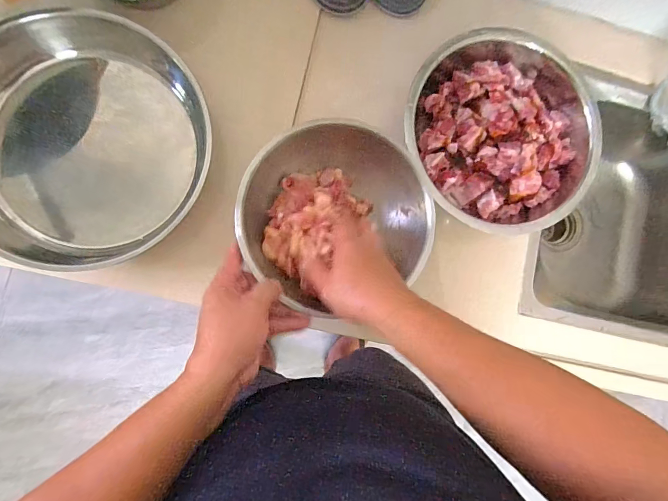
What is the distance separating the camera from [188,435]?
0.986ft

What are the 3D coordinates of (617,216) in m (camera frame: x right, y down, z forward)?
(0.577, -0.068, 0.752)

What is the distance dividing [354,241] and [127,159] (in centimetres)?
32.0

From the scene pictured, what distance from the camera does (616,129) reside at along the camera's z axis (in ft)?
2.447

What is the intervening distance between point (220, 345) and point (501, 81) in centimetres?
47.3

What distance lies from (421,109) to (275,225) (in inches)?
10.37

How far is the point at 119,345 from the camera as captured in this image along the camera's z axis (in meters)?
1.265

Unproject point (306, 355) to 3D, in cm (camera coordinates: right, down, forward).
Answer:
(-9.2, 34.8, 122.6)

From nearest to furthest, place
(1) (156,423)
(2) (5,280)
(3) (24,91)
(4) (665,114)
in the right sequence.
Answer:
(1) (156,423)
(3) (24,91)
(4) (665,114)
(2) (5,280)

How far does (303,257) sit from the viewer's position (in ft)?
1.430

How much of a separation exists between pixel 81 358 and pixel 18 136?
2.880ft

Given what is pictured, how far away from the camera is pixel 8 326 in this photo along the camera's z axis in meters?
1.151

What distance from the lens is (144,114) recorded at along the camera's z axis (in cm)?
47.1

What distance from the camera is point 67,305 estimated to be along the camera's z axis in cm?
123.8

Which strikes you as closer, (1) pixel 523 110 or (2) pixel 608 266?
(1) pixel 523 110

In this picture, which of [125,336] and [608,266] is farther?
[125,336]

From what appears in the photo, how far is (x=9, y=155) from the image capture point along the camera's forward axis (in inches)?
24.27

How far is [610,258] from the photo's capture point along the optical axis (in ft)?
2.498

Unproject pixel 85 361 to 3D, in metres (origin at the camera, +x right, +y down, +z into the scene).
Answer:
(-0.827, 0.371, 1.230)

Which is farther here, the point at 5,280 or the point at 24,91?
the point at 5,280

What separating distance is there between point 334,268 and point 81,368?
1.255m

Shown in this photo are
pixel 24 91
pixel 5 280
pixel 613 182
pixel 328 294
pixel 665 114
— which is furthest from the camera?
pixel 5 280

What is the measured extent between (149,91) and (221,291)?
29.8 centimetres
